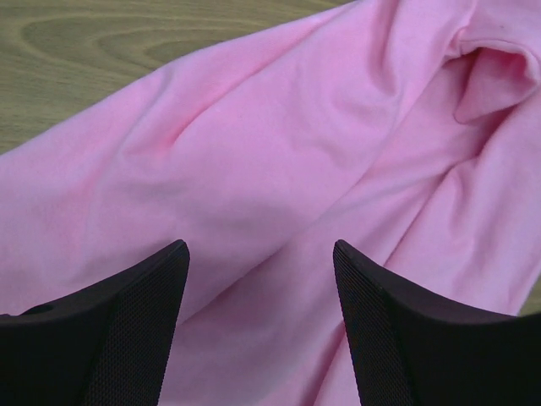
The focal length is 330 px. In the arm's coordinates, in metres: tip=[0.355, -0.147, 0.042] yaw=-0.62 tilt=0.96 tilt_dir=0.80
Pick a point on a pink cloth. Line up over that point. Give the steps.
Pink cloth: pixel (374, 124)
Spot straight below the gripper: (251, 246)
Gap right in the image ≈ 0.069 m
Gap up in the image ≈ 0.067 m
Image right, in the arm's axes = (cos(yaw), sin(yaw)) = (cos(-0.62), sin(-0.62)) = (0.814, -0.581)
Image up, in the arm's axes = (-sin(yaw), cos(yaw)) = (0.581, 0.814)
Move = gap right * image right + gap up * image up = 0.069 * (0.814, -0.581) + 0.067 * (0.581, 0.814) = (0.095, 0.014) m
Target = tip + move = (0.355, -0.147) + (0.095, 0.014) = (0.450, -0.133) m
Distance to move = sqrt(0.095^2 + 0.014^2) = 0.096 m
Lined up before moving (within 0.02 m)? 0.096 >= 0.02, so no
